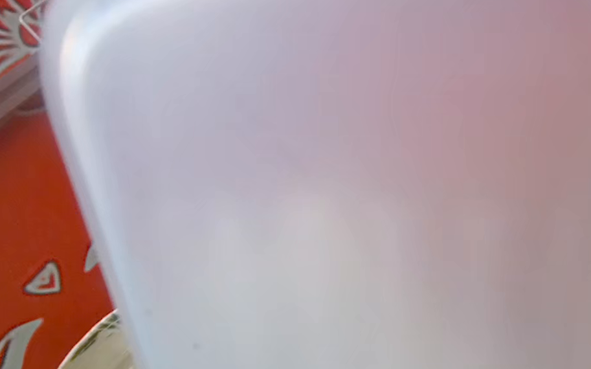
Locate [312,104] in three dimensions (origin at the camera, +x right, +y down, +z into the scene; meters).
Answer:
(0.003, -0.009, 0.054)

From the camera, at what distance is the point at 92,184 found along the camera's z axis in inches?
2.68

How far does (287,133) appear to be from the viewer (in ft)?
0.18

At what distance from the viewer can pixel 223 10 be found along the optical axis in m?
0.06

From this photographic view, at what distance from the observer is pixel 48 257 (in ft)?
1.96

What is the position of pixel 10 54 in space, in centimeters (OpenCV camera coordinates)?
(-33.2, -13.7, 60.9)

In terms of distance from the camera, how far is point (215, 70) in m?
0.06

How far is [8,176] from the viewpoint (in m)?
0.59

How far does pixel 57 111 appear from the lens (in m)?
0.07

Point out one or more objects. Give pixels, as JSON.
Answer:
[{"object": "frosted translucent pencil case", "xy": [364, 237]}]

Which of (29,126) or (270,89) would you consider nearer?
(270,89)

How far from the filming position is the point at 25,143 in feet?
1.98

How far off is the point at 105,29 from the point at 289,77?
0.02m

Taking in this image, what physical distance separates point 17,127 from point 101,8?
24.55 inches

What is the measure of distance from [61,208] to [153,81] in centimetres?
62.2

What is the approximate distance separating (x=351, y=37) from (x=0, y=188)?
0.63 metres
